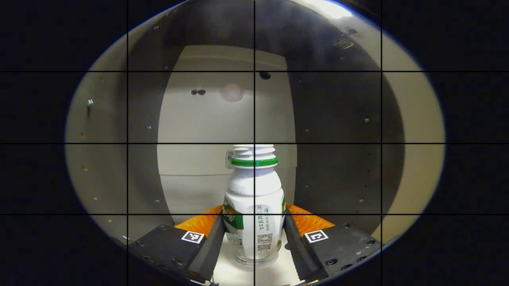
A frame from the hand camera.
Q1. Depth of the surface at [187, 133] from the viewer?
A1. 25.7 cm

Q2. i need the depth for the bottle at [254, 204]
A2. 8.5 cm

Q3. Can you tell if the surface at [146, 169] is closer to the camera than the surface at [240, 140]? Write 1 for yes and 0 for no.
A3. 1

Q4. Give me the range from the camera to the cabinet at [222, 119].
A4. 28.2 cm

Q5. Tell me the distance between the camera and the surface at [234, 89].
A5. 29.0 cm

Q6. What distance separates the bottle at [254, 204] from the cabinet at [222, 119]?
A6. 23.9 cm

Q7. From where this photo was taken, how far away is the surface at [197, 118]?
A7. 26.4 cm

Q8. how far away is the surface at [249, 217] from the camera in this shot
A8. 8.4 cm

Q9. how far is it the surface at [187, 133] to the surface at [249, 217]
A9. 24.2 cm

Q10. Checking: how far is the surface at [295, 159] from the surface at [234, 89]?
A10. 27.2 cm

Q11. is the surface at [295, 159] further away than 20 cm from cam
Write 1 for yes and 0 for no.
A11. 1

